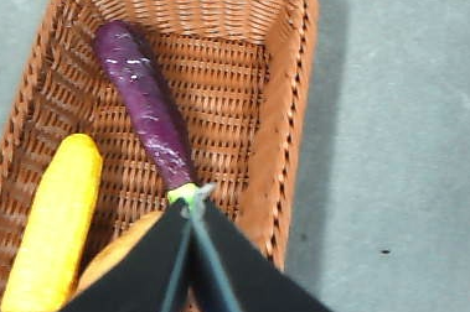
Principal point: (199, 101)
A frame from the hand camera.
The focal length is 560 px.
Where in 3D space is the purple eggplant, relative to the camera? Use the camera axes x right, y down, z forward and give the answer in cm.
(-5.3, -3.3, 39.4)
